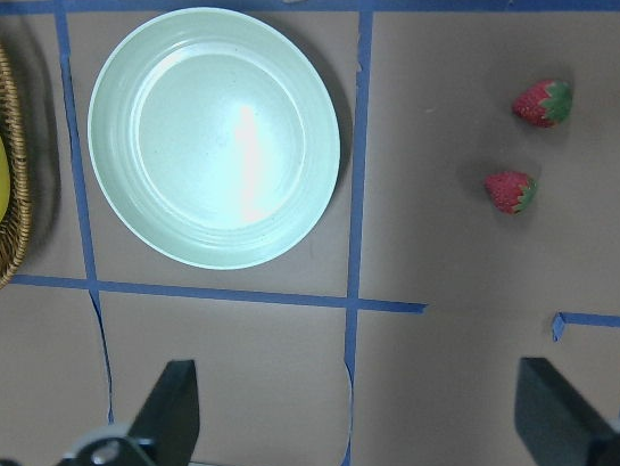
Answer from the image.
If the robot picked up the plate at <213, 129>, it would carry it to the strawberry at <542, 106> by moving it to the right in the frame.
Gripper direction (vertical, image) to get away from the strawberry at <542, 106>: down.
